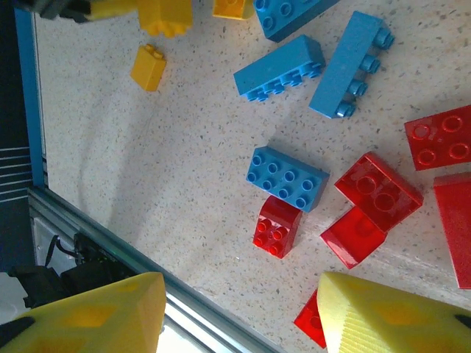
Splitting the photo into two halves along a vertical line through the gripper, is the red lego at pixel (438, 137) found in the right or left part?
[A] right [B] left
A
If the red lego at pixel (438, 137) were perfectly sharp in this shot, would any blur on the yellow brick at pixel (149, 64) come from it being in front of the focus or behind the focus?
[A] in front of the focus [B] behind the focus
B
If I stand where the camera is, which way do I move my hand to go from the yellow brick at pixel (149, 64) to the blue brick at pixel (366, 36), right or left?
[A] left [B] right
B
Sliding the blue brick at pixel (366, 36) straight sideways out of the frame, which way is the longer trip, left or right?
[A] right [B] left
B
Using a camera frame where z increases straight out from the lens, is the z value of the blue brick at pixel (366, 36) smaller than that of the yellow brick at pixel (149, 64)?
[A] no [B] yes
B
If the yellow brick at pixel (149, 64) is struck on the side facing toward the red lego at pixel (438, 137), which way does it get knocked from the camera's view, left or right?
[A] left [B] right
A
